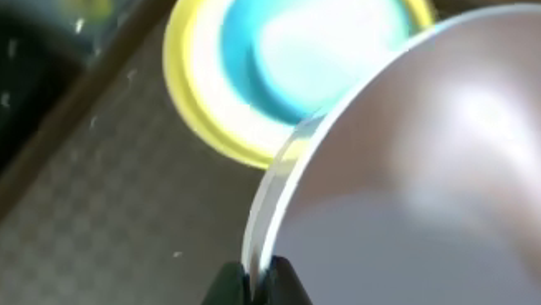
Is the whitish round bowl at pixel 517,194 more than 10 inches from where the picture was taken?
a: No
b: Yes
a: No
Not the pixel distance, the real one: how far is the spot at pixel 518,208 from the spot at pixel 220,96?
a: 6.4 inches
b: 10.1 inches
b: 10.1 inches
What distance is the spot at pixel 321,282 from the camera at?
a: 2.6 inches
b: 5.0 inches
b: 5.0 inches
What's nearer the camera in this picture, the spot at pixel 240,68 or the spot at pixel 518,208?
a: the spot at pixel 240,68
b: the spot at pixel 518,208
b: the spot at pixel 518,208
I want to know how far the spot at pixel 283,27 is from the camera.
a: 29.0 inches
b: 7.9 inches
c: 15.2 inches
c: 15.2 inches
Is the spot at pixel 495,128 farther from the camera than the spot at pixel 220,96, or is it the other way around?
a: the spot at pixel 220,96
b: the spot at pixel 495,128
a: the spot at pixel 220,96
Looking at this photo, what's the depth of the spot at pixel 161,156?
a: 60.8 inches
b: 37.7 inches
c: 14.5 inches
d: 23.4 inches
c: 14.5 inches
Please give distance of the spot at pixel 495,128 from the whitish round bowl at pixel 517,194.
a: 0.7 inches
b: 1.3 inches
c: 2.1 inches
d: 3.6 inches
a: 0.7 inches
